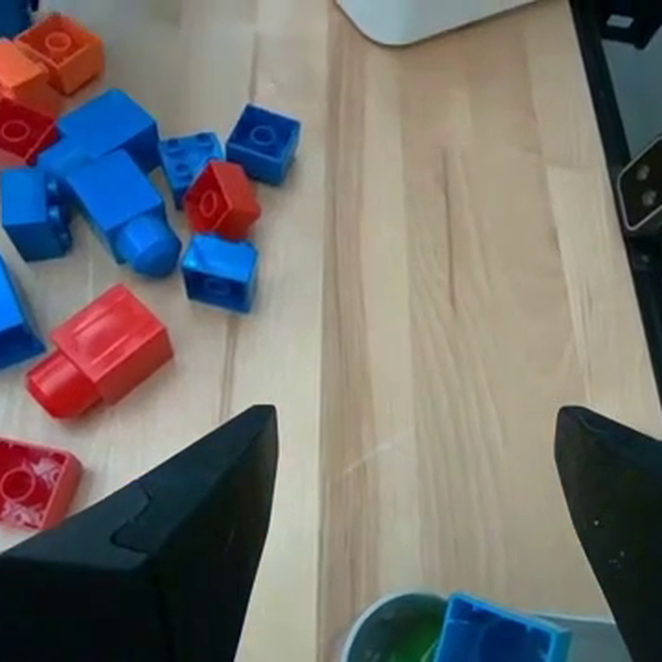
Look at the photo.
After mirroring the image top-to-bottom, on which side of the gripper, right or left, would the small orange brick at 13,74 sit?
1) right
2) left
2)
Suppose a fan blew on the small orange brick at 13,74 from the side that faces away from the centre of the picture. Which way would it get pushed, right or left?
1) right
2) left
1)
